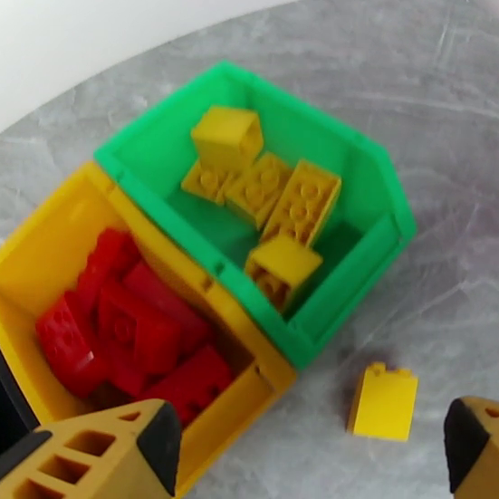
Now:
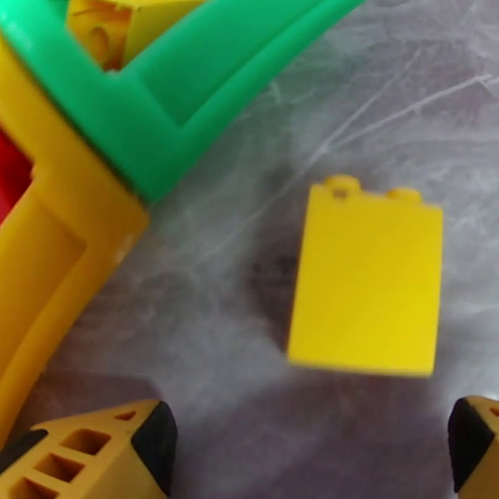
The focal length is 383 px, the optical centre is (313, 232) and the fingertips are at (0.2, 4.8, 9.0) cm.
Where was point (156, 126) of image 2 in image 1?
[306, 345]
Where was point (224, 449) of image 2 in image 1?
[314, 474]
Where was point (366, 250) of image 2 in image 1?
[384, 395]
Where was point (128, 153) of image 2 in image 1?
[295, 356]
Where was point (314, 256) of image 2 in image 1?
[364, 397]
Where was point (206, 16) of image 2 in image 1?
[326, 295]
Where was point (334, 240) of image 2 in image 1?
[372, 391]
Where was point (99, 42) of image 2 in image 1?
[267, 289]
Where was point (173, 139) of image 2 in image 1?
[312, 351]
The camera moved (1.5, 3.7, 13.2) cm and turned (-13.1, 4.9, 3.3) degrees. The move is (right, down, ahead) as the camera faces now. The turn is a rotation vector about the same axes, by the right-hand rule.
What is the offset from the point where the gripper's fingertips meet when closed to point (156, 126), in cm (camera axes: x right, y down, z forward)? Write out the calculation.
Same point in image 1: (306, 345)
Lens distortion: too large to triangulate
Depth ≈ 7.4 cm
Right of the camera ≈ -3.4 cm
Down from the camera ≈ -2.3 cm
From the fingertips = (right, down, depth) - fingertips = (-3.4, -2.3, 7.4) - (0.2, 4.8, 9.0) = (-3.6, -7.1, -1.6) cm
Is that point where the fingertips would close? no
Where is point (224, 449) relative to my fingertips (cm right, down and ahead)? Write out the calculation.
Same point in image 1: (314, 474)
Lens distortion: too large to triangulate
Depth ≈ 9.4 cm
Right of the camera ≈ -2.6 cm
Down from the camera ≈ 6.2 cm
From the fingertips = (right, down, depth) - fingertips = (-2.6, 6.2, 9.4) - (0.2, 4.8, 9.0) = (-2.8, 1.4, 0.4) cm
Is that point where the fingertips would close? maybe
